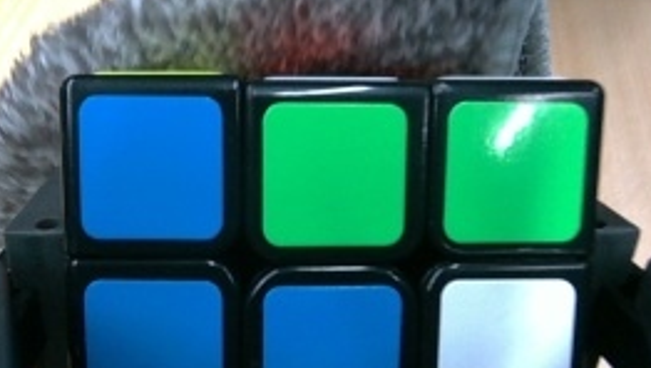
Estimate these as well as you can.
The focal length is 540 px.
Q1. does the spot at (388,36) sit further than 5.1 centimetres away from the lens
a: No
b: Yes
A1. b

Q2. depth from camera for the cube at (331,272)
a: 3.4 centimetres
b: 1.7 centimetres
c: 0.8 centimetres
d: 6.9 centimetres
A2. d

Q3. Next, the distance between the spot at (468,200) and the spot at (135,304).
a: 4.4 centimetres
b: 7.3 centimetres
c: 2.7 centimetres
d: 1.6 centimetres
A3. a

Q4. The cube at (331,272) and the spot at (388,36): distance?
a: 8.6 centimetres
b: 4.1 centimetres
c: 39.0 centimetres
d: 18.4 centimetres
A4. b

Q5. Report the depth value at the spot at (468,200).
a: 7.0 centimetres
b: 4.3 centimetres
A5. a

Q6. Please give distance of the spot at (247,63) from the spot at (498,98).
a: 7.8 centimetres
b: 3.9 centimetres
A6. b

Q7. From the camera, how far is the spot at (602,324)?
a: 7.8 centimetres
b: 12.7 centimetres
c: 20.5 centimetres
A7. a

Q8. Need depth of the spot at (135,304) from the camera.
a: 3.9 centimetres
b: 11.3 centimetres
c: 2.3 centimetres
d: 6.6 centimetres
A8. d

